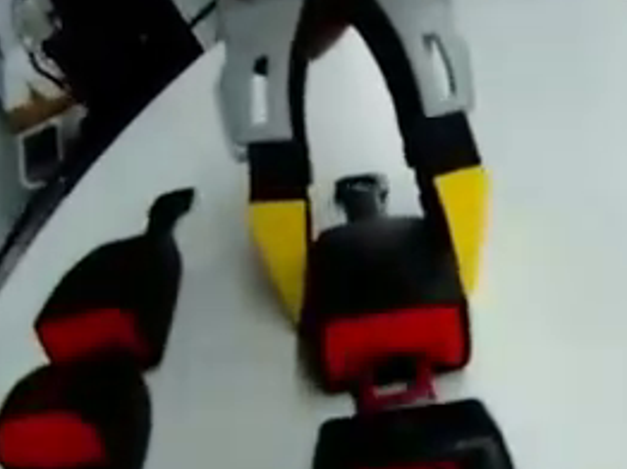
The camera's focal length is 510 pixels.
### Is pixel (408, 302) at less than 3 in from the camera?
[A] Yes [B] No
B

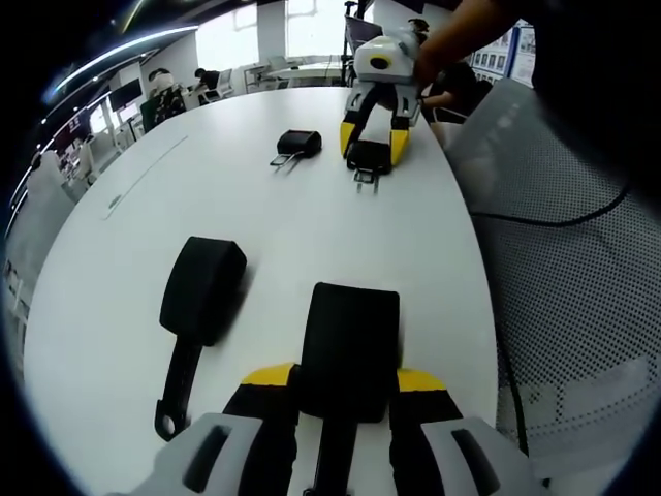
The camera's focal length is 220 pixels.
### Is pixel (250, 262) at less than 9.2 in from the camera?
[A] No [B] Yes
B

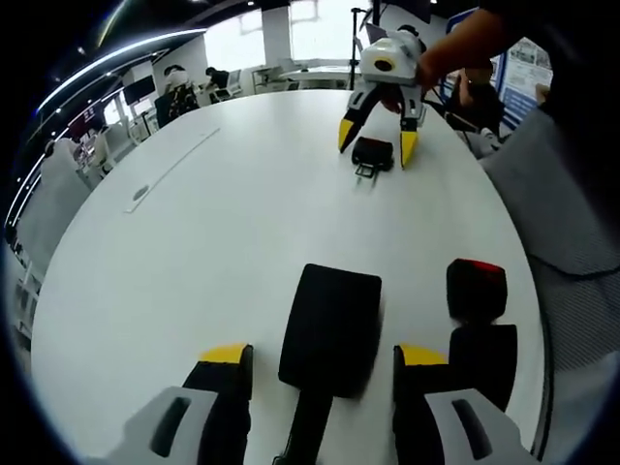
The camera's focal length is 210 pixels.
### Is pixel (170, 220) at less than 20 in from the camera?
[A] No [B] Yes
B

